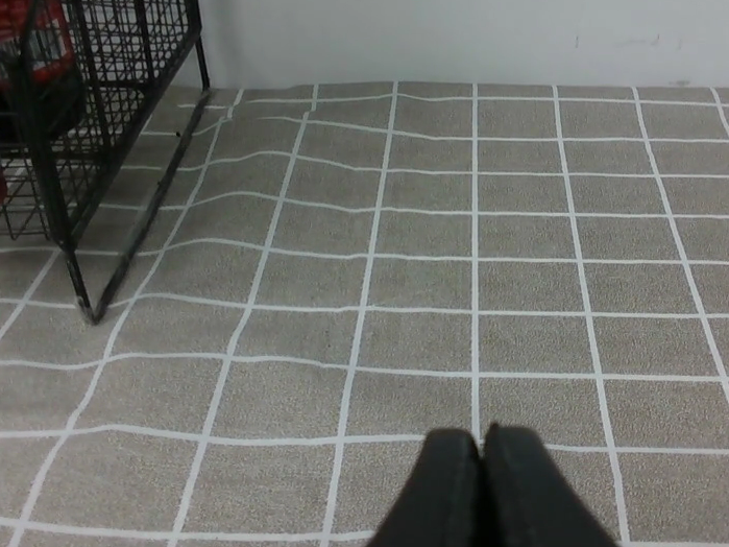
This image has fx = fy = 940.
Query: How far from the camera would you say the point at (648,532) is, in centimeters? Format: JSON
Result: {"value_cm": 31.3}
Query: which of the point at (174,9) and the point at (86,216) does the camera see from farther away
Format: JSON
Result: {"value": "point at (174,9)"}
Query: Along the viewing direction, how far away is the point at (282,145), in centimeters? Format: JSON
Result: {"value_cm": 52.8}
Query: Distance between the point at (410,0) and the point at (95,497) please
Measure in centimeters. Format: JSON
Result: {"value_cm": 34.8}
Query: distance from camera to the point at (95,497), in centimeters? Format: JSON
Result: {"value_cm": 33.4}
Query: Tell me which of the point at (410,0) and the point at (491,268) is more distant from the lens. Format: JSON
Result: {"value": "point at (410,0)"}
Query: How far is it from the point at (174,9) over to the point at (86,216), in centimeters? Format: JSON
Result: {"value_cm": 19.5}
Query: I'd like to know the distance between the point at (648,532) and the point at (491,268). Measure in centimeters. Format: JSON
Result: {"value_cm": 15.2}
